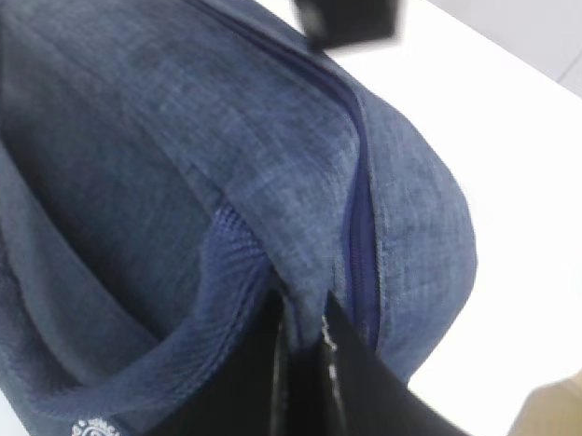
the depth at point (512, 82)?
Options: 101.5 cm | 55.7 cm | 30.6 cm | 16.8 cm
55.7 cm
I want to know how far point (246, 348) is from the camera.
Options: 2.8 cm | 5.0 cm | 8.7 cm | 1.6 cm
8.7 cm
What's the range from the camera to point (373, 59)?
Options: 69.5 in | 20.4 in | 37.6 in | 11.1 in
20.4 in
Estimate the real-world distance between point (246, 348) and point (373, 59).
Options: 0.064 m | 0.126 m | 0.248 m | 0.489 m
0.489 m
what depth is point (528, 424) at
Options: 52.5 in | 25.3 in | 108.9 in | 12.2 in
12.2 in
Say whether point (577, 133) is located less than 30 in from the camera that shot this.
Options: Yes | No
Yes
